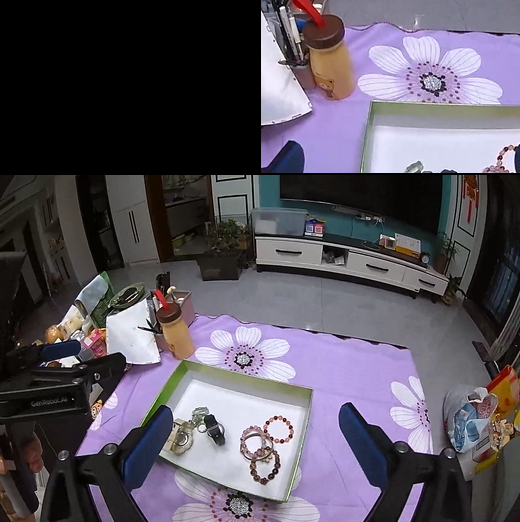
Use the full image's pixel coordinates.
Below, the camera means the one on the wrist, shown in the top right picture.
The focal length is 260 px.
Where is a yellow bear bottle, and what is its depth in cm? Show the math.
Position in the image: (329, 62)
Edge pixels: (310, 62), (349, 53)
Size in the image = sqrt((349 - 310)^2 + (62 - 53)^2) = 40 px
Real size: about 6.4 cm
Depth = focal length * real size / size in the image = 260 * 6.4 / 40 = 41.6 cm
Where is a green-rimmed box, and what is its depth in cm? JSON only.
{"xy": [366, 138], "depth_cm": 33.0}
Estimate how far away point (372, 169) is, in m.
0.362
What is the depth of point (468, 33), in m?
0.577
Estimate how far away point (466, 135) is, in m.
0.406
